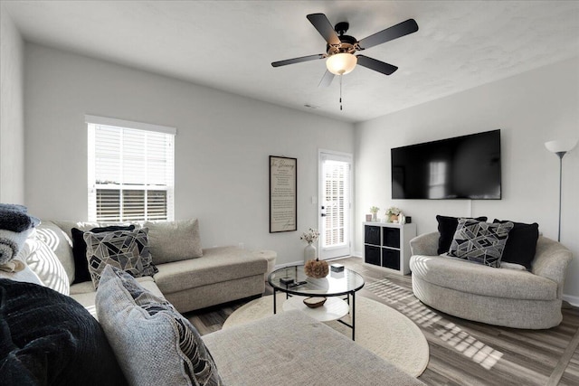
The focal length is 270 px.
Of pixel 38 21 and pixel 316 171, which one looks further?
pixel 316 171

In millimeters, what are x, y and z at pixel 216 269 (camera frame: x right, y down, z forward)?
(-752, 794, 2830)

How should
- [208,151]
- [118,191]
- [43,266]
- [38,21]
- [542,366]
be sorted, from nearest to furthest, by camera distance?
[43,266]
[542,366]
[38,21]
[118,191]
[208,151]

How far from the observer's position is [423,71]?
10.9 ft

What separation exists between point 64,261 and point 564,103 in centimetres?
527

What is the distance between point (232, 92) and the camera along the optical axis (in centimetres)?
396

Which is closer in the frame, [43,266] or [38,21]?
[43,266]

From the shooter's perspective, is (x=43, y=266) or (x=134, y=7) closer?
(x=43, y=266)

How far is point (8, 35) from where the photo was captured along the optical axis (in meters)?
2.23

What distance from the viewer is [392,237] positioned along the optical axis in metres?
4.45

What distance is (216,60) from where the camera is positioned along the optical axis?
3.03 m

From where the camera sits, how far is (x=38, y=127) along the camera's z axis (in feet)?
9.05

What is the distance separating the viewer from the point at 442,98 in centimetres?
420

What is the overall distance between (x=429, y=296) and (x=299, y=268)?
4.62 ft

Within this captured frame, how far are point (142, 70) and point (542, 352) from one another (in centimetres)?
474

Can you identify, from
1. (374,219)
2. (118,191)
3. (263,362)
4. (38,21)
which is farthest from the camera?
(374,219)

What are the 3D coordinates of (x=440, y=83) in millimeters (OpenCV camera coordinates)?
(2022, -1470, 3680)

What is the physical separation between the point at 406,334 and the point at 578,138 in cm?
287

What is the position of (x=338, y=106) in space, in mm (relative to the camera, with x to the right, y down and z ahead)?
(820, -1445, 4559)

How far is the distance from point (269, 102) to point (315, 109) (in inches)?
33.7

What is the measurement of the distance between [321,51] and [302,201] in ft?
8.23

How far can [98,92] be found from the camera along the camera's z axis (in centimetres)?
304

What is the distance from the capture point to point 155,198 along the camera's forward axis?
342 cm
